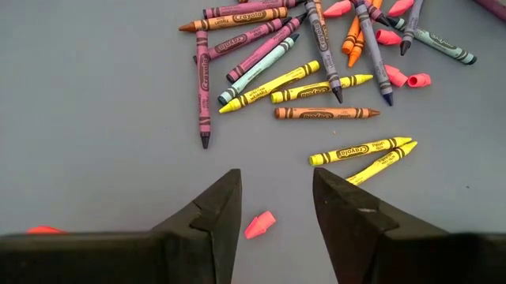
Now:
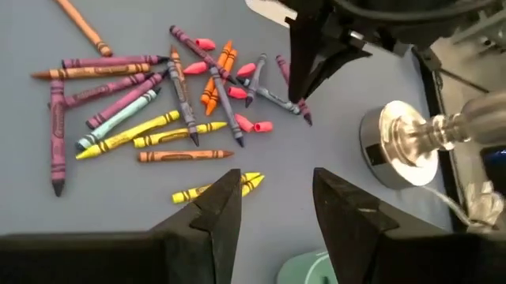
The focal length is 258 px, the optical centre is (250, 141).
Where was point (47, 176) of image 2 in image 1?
[195, 129]
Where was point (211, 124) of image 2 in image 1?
[355, 77]
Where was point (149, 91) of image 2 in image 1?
[287, 39]
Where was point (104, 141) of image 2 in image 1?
[244, 95]
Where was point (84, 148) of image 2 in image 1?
[226, 102]
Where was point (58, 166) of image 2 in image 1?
[204, 119]
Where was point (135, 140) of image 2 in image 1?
[273, 95]
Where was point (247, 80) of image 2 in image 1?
[401, 21]
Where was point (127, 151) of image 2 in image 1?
[266, 106]
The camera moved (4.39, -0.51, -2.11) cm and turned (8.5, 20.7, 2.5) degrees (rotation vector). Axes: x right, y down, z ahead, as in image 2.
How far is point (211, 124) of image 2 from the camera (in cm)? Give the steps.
Same point in image 1: (355, 77)
Lens distortion: small
With the camera's turn undone = (355, 77) rotated by (-8.5, -20.7, -2.5) degrees = (253, 118)
Disparity in x = 253 - 211 = 42 px
Pixels from centre = 253 - 250 = 3 px
Depth = (focal length * move right - pixels from centre * move ahead) / disparity = (258 * 4.39 - 3 * (-2.11)) / 42 = (1132.62 - (-6.33)) / 42 = 1138.95 / 42 = 27.1 cm
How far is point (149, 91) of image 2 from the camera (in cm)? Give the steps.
Same point in image 1: (287, 39)
Lens distortion: small
With the camera's turn undone = (287, 39) rotated by (-8.5, -20.7, -2.5) degrees = (189, 81)
Disparity in x = 189 - 149 = 40 px
Pixels from centre = 189 - 250 = -61 px
Depth = (focal length * move right - pixels from centre * move ahead) / disparity = (258 * 4.39 - (-61) * (-2.11)) / 40 = (1132.62 - 128.71) / 40 = 1003.91 / 40 = 25.1 cm
